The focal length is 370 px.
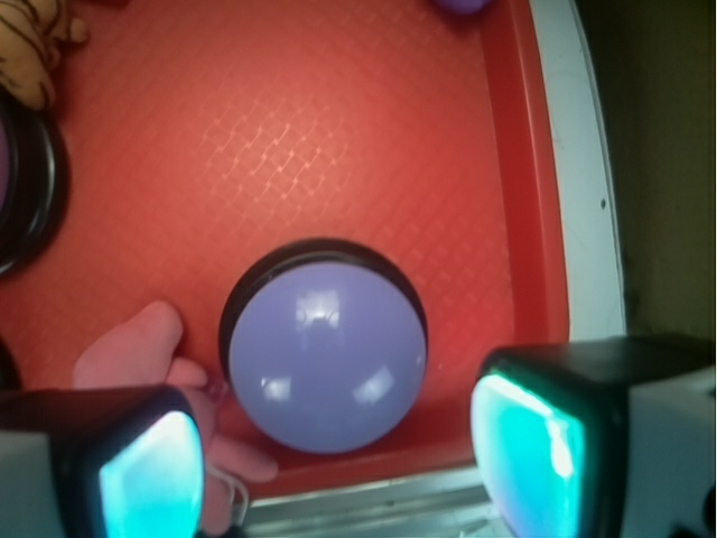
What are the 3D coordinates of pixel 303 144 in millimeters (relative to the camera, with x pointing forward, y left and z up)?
(157, 16, 56)

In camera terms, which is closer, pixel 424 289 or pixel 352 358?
pixel 352 358

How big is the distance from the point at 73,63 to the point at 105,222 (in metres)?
0.071

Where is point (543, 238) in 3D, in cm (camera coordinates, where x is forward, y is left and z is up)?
(15.4, -8.6, 1.5)

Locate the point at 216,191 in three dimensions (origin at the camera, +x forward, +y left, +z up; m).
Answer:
(0.155, 0.052, 0.035)

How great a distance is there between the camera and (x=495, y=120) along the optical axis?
16.4 centimetres

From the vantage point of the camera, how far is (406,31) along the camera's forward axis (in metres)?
0.159

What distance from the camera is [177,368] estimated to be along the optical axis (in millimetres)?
141

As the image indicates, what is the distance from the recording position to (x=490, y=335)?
0.171m

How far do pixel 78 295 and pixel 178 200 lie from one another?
0.193 feet

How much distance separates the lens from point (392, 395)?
0.133m

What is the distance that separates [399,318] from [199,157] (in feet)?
0.345

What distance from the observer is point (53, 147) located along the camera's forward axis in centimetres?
13.9

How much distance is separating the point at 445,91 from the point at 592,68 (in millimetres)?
83

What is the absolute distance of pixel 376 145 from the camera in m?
0.161

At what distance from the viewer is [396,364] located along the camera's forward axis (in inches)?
5.20

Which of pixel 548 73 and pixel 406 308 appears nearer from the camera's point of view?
pixel 406 308

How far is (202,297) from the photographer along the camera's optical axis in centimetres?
15.7

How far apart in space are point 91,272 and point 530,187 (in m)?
0.190

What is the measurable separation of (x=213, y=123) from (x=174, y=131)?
0.055 ft

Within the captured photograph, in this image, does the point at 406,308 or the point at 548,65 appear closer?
the point at 406,308
